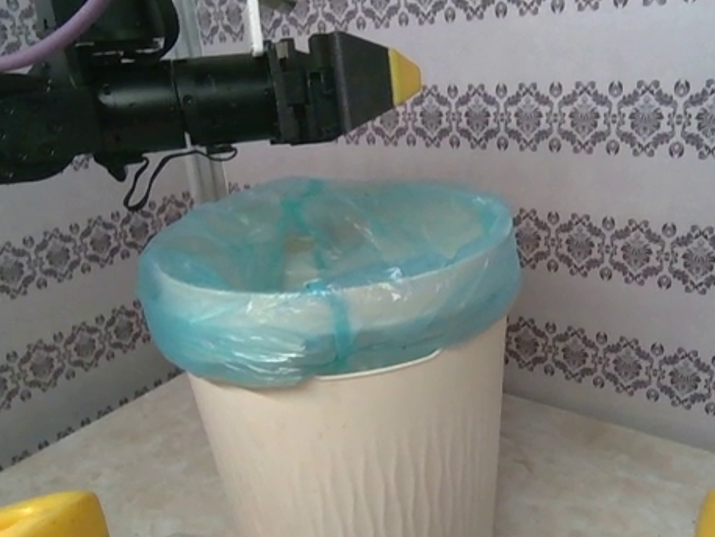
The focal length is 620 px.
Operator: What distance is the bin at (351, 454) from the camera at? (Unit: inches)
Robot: 15.2 in
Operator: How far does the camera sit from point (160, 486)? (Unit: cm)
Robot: 66.9 cm
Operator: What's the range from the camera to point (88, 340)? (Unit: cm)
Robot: 86.5 cm
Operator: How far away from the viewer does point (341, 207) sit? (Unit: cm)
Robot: 56.3 cm
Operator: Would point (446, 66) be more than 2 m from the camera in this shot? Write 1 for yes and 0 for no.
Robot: 0
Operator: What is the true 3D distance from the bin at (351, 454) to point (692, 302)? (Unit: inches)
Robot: 16.1 in
